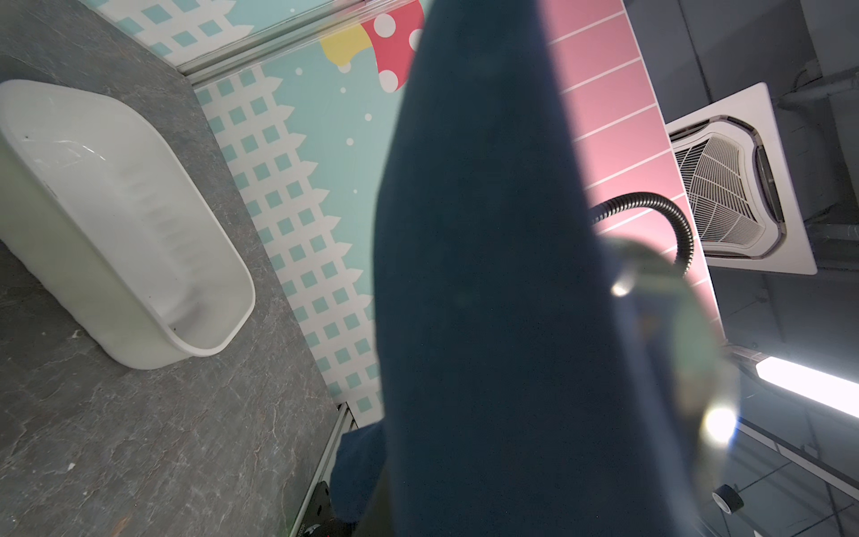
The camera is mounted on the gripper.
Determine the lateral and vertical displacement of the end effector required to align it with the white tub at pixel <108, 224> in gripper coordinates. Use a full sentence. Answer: The alignment correction needed for the white tub at pixel <108, 224> in the gripper's frame is 33 centimeters to the left and 2 centimeters down.
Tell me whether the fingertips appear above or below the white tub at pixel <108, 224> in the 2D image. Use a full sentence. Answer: The fingertips appear below the white tub at pixel <108, 224> in the 2D image.
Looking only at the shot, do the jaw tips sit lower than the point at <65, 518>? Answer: No.
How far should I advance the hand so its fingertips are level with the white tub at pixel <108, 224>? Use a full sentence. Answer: The along-axis distance from the fingertips to the white tub at pixel <108, 224> works out to 23 centimeters.
